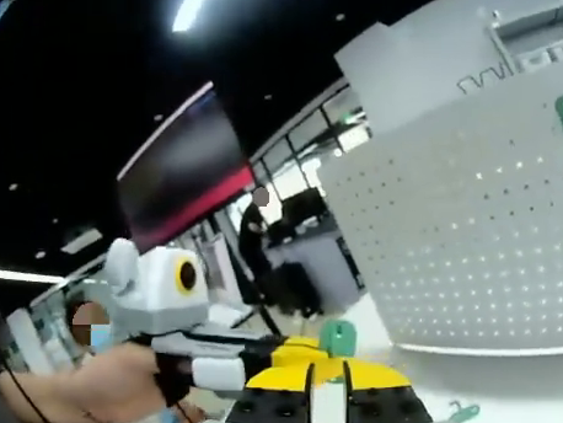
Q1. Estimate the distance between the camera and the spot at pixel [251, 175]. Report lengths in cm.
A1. About 67.0 cm.

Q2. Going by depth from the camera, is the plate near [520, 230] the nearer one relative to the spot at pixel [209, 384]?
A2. No.

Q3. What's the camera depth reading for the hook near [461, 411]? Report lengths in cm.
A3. About 19.1 cm.

